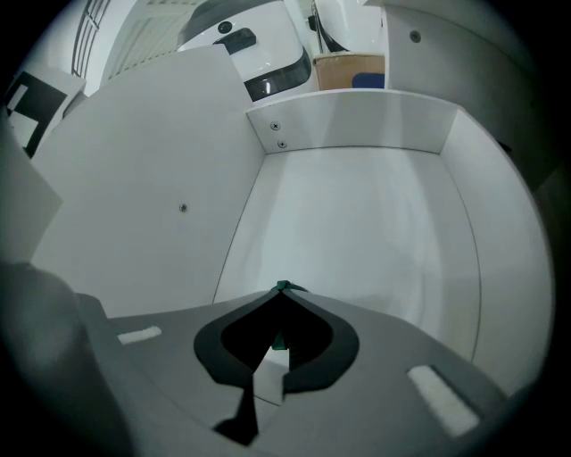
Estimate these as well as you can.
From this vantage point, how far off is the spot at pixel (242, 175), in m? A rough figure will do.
approx. 0.17 metres
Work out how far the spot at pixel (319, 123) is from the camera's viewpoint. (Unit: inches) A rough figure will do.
approx. 6 inches
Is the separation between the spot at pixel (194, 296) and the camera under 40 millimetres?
no
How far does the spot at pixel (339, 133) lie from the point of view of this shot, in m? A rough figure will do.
approx. 0.16 metres
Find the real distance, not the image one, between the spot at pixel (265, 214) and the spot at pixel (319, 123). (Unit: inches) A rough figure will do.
approx. 6 inches
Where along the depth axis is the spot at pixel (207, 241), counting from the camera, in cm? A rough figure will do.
approx. 12 centimetres
